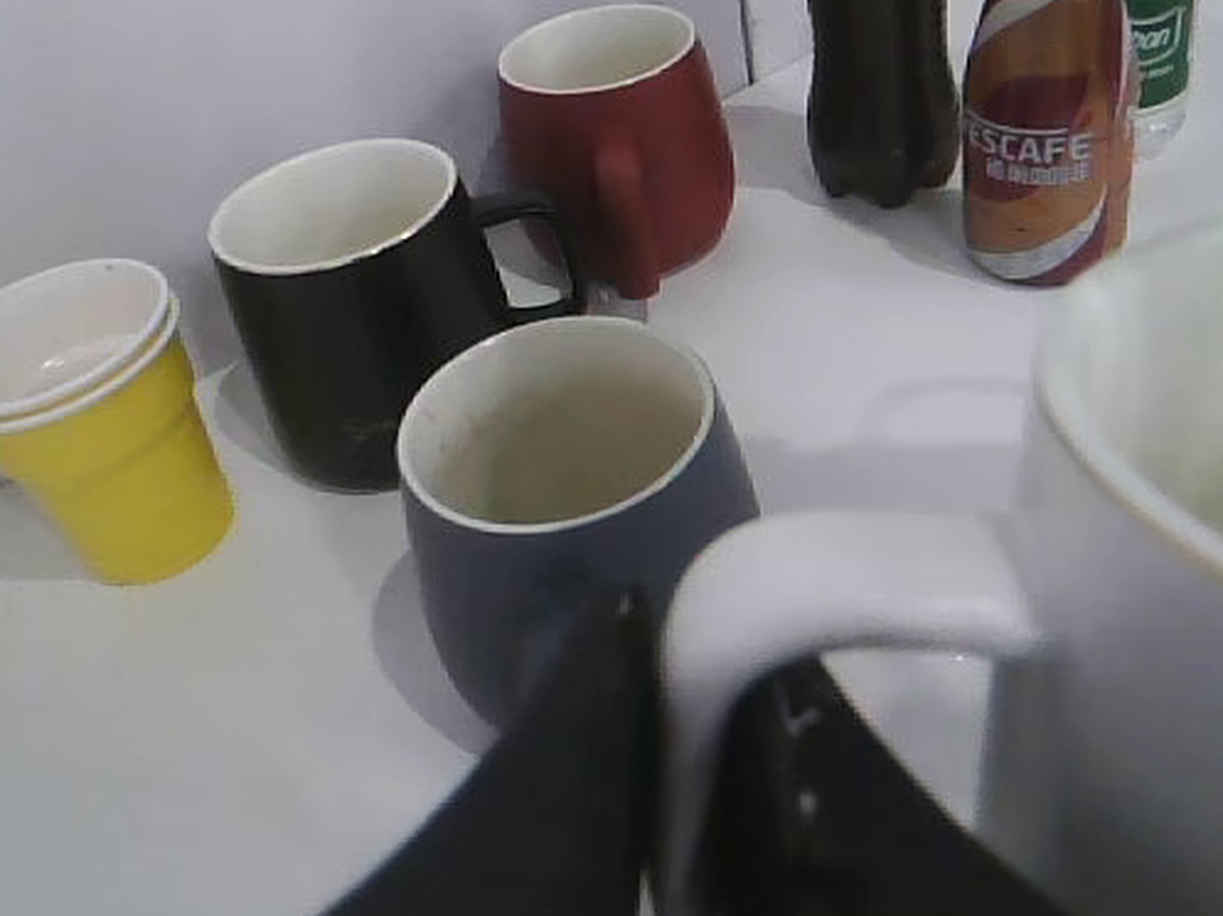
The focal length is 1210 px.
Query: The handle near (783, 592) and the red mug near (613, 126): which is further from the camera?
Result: the red mug
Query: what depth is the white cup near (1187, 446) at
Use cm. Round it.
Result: 13cm
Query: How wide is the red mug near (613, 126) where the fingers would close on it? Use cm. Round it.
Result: 8cm
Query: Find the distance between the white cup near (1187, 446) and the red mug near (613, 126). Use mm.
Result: 333mm
